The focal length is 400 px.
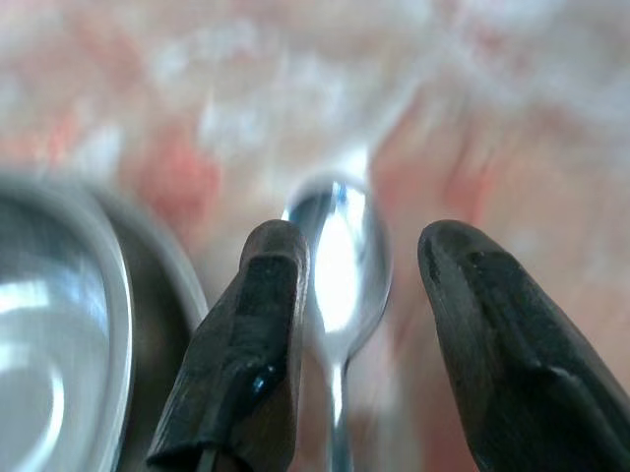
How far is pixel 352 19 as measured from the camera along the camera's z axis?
229mm

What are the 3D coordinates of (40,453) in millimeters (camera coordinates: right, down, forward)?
(-84, 69, 119)

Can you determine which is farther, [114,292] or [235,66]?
[235,66]

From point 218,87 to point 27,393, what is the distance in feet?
0.530

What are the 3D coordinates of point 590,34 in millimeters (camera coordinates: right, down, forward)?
(140, -99, 200)

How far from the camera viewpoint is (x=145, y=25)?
0.256 m

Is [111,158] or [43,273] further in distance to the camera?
[111,158]

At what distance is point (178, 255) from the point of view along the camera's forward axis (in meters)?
0.124

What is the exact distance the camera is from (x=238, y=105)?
0.203 m

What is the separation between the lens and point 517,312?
0.061 meters

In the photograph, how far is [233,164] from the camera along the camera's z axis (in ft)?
0.599

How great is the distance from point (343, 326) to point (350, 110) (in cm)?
11.2

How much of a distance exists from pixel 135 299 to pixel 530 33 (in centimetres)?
22.5

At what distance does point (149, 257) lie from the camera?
0.115 m

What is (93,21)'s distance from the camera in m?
0.268

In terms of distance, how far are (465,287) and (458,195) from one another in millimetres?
96

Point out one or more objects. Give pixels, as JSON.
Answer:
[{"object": "spoon", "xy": [340, 250]}]

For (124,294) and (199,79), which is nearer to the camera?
(124,294)
